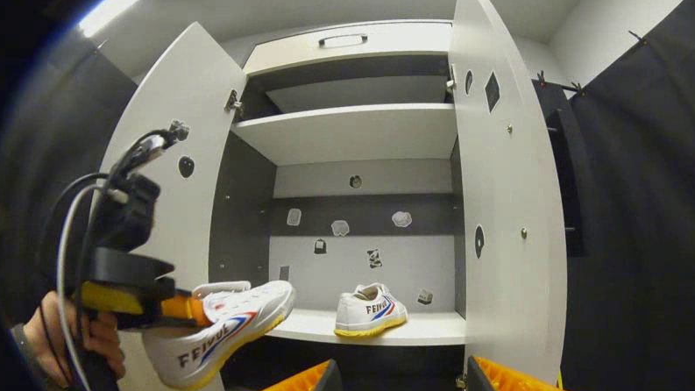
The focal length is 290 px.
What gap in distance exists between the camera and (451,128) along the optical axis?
0.578 metres

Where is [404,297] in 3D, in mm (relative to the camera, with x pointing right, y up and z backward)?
(138, -291, -651)

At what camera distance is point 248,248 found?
65.9 centimetres

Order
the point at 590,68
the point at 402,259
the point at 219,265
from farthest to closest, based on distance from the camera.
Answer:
the point at 590,68 > the point at 402,259 > the point at 219,265

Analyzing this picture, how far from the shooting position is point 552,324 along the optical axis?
0.124m

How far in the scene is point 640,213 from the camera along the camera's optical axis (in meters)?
0.525

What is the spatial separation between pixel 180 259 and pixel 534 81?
1477 mm

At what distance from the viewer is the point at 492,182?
27.0cm

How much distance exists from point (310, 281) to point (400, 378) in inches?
14.41

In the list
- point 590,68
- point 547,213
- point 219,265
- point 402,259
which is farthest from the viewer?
point 590,68

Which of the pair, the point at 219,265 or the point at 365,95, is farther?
the point at 365,95

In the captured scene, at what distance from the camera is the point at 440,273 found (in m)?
0.650

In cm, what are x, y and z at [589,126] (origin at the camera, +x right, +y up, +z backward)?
(96.6, 37.7, -81.4)

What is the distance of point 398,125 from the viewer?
59.3cm

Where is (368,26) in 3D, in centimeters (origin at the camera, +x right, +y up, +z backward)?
(2.8, 50.6, -61.5)

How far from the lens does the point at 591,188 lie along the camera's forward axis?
2.457ft

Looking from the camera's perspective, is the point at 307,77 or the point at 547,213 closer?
the point at 547,213

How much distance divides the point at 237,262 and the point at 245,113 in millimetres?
398

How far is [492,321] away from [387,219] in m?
0.494

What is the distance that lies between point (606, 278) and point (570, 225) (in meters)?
0.259

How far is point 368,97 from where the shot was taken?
0.740 meters

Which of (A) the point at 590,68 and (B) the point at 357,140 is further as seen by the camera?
(A) the point at 590,68

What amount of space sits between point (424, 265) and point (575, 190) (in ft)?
2.184
